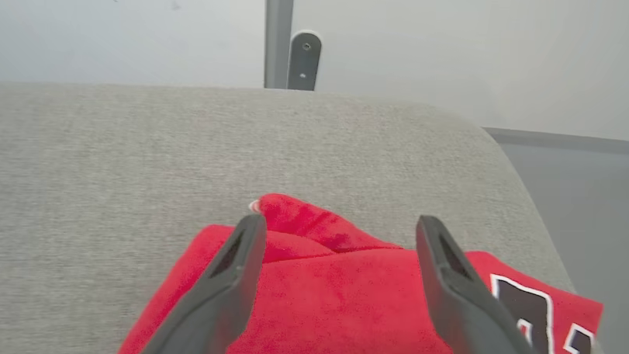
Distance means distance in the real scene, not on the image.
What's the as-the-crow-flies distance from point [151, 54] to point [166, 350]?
Approximately 50.5 cm.
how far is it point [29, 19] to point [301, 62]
Approximately 34.8 cm.
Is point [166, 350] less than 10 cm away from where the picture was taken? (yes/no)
Yes
